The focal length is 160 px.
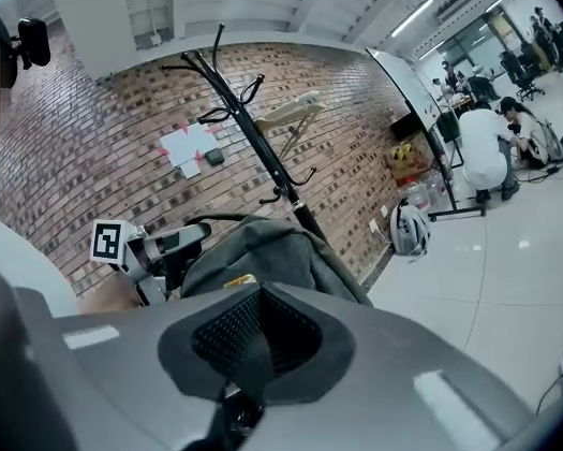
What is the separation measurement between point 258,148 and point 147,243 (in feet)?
1.339

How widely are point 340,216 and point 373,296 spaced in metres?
0.711

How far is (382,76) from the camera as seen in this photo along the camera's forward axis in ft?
6.342

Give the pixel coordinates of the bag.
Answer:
(266,249)

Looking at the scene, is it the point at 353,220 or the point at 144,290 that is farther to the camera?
the point at 353,220

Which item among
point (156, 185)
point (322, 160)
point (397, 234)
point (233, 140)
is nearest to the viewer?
point (156, 185)

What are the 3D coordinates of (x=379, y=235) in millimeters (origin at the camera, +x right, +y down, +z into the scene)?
(871, 105, 1357)

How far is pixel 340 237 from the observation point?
1.160m

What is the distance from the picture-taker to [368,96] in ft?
5.137

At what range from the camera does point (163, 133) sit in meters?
0.702

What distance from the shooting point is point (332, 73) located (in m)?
1.339

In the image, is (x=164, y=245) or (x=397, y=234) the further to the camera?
(x=397, y=234)

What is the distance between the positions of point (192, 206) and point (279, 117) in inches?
24.92

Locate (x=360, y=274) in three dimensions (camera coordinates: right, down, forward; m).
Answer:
(0.635, 0.397, 1.238)

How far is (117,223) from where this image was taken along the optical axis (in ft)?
0.557

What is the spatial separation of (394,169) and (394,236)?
2.414 ft

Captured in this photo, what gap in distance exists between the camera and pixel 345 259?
1174 millimetres

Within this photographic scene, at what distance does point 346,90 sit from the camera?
138.5 centimetres
